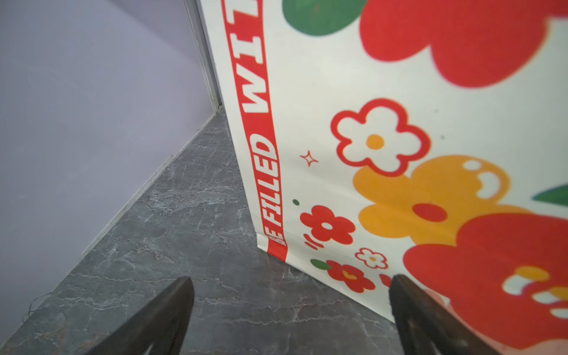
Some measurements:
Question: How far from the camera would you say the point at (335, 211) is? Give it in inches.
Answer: ~4.4 in

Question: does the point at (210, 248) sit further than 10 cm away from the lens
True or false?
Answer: True

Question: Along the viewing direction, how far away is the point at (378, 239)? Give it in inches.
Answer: ~4.3 in

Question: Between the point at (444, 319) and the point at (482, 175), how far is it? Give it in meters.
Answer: ~0.046 m

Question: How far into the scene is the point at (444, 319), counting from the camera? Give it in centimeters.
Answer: ~6.7 cm

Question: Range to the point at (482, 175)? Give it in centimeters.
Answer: ~6.2 cm

